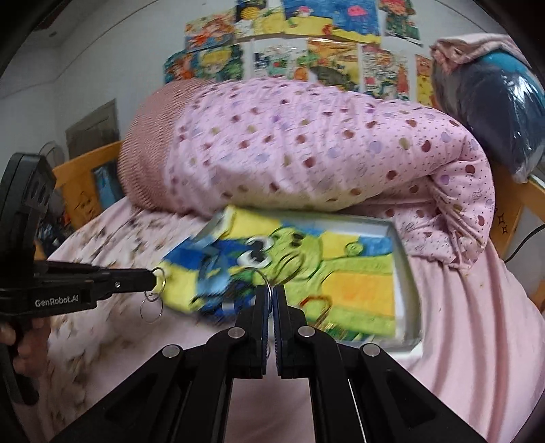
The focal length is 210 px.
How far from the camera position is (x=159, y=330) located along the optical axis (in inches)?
9.17

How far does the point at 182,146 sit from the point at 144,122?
0.681 ft

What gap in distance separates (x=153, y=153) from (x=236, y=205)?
0.788 feet

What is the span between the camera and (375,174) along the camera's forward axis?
0.28 m

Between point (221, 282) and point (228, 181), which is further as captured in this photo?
point (228, 181)

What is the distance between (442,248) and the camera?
0.28 meters

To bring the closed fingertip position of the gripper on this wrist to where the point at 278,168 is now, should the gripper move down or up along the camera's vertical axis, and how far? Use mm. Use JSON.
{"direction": "up", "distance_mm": 148}

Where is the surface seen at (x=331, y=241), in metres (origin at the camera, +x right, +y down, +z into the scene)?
(0.111, 0.006, 0.362)

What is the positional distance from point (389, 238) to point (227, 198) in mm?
318

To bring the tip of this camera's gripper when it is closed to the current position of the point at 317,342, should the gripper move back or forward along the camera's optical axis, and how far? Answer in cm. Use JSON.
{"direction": "back", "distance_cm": 5.9}

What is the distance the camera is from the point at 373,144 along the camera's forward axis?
26.0 cm

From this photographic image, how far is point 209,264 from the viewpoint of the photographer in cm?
26.0

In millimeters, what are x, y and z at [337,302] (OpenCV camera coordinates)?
(92, 86, 258)

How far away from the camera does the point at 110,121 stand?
3.296 ft

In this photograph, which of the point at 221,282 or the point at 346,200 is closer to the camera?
the point at 221,282

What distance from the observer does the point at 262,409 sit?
0.15 metres

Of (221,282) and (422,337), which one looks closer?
(422,337)

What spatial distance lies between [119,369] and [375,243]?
1.446ft

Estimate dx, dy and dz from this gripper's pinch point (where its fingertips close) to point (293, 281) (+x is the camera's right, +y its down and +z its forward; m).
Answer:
(0.035, 0.027, 0.170)

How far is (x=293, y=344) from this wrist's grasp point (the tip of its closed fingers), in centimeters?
5.6

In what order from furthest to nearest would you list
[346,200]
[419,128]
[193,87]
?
[193,87], [346,200], [419,128]

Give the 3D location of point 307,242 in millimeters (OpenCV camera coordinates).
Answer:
(68, 9, 368)

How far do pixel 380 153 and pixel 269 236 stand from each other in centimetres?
24.4

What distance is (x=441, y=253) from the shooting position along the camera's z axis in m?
0.27

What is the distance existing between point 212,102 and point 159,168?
0.649 ft

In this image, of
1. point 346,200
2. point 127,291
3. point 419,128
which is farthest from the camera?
point 346,200

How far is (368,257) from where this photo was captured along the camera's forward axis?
320mm
